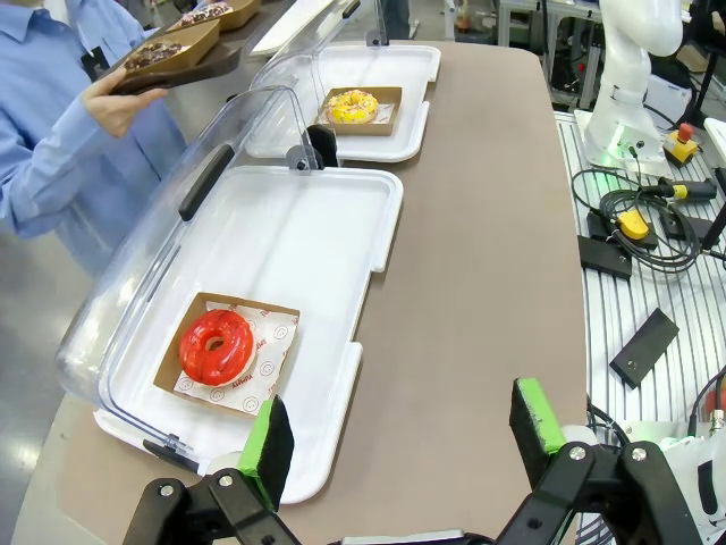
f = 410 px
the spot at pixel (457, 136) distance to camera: 26.4 inches
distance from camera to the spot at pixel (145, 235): 12.3 inches
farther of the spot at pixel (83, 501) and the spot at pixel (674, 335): the spot at pixel (674, 335)
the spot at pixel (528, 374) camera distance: 16.3 inches
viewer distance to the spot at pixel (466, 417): 15.5 inches
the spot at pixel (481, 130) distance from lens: 26.6 inches
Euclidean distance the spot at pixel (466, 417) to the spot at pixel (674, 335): 17.0 inches
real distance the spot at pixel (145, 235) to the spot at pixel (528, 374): 15.7 inches
